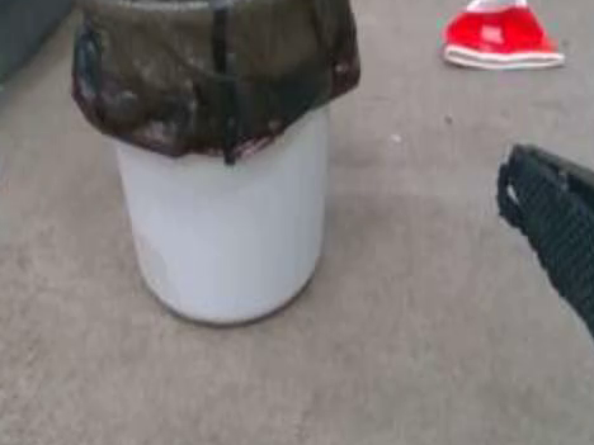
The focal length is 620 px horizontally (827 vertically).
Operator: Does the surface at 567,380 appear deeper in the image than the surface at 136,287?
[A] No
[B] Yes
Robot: [A]
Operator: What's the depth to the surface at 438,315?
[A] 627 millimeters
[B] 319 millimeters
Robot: [A]
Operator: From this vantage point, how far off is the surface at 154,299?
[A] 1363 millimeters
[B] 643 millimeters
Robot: [B]
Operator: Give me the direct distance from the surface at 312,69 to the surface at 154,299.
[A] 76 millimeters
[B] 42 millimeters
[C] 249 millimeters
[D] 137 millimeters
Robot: [C]
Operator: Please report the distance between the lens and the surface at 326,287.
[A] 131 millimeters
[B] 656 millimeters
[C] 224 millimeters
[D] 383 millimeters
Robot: [B]
